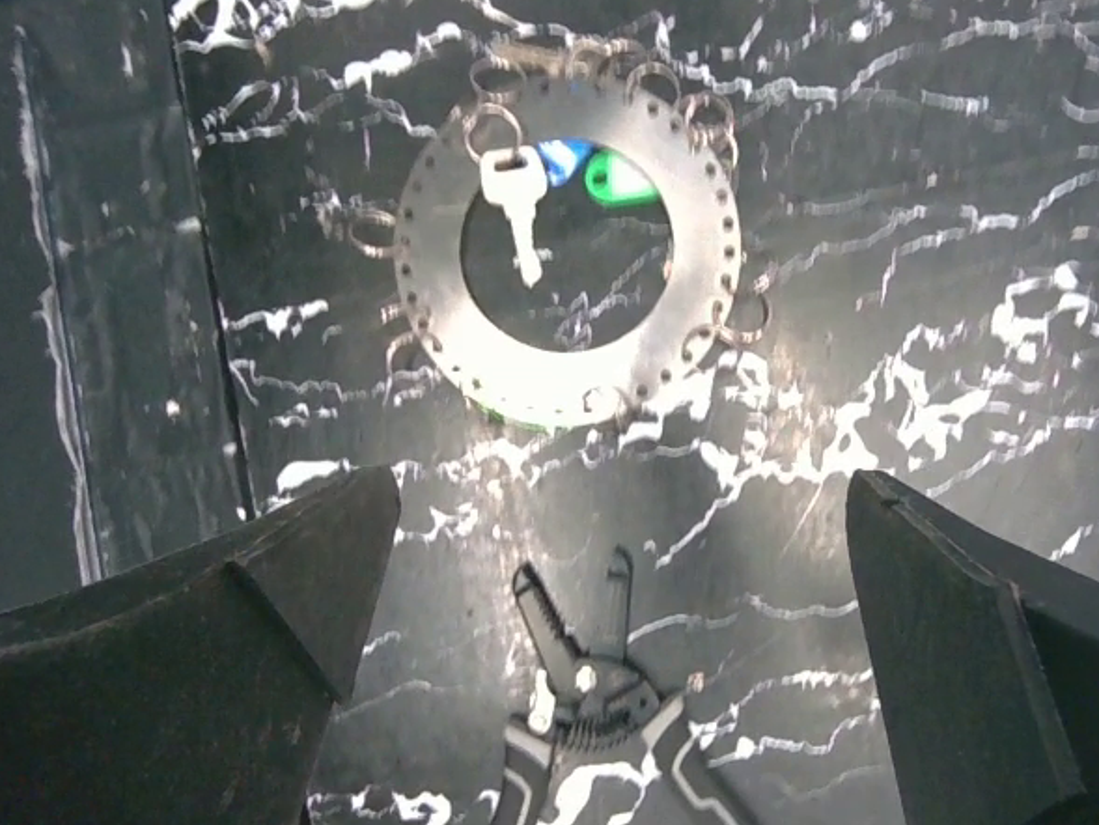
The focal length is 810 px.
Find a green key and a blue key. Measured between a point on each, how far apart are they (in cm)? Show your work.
Green key: at (620, 187), depth ≈ 33.0 cm
Blue key: at (566, 153), depth ≈ 33.2 cm
Difference across the image ≈ 2.7 cm
Depth difference = 33.2 − 33.0 = 0.2 cm
Total distance = √(difference across the image² + depth difference²) = √(2.7² + 0.2²) = 2.7 cm
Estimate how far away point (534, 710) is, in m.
0.315
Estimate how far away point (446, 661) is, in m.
0.323
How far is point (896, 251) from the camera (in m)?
0.327
